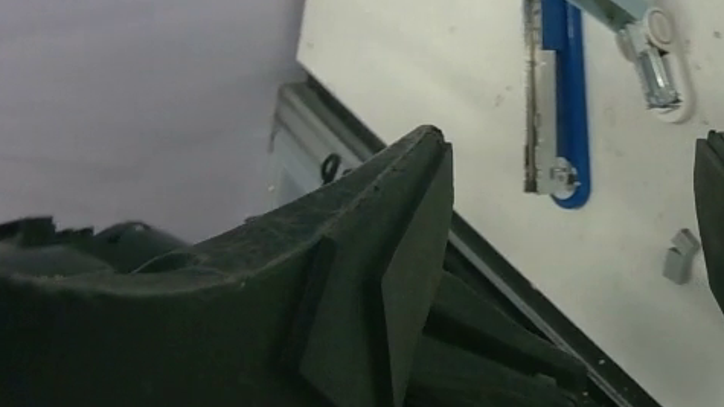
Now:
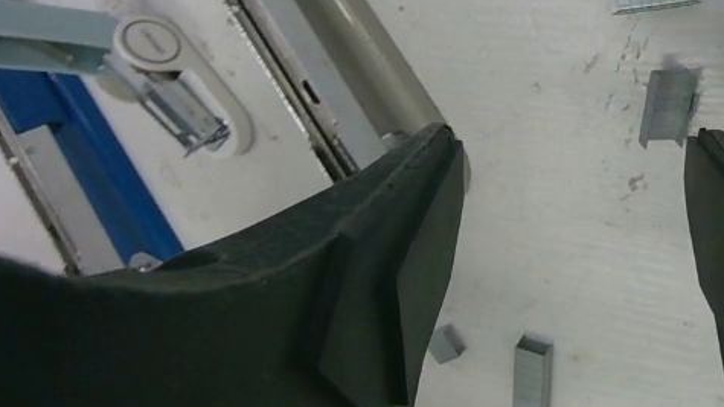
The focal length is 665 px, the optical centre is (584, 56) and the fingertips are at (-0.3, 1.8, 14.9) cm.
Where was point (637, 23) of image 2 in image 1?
out of view
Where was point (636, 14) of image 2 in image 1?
out of view
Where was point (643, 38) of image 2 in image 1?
out of view
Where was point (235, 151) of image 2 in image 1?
[674, 120]
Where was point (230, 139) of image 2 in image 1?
[678, 111]
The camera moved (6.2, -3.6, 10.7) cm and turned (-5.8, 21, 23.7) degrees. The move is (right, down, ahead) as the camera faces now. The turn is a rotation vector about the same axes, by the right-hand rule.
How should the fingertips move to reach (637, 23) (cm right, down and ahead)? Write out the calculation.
Match in image 1: out of view, so can't triangulate
Depth by eye: about 20.4 cm
Right of the camera = (x - centre x) * depth / focal length = (637 - 584) * 20.4 / 665 = 1.6 cm
Down from the camera = (y - centre y) * depth / focal length = (23 - 56) * 20.4 / 665 = -1.0 cm
Offset = (right, down, depth) - fingertips = (1.6, -1.0, 20.4) - (-0.3, 1.8, 14.9) = (1.9, -2.8, 5.5) cm
Between the fingers? no
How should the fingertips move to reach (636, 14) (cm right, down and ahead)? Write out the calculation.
Match in image 1: out of view, so can't triangulate
Depth by eye: about 20.4 cm
Right of the camera = (x - centre x) * depth / focal length = (636 - 584) * 20.4 / 665 = 1.6 cm
Down from the camera = (y - centre y) * depth / focal length = (14 - 56) * 20.4 / 665 = -1.3 cm
Offset = (right, down, depth) - fingertips = (1.6, -1.3, 20.4) - (-0.3, 1.8, 14.9) = (1.9, -3.1, 5.5) cm
Between the fingers? no
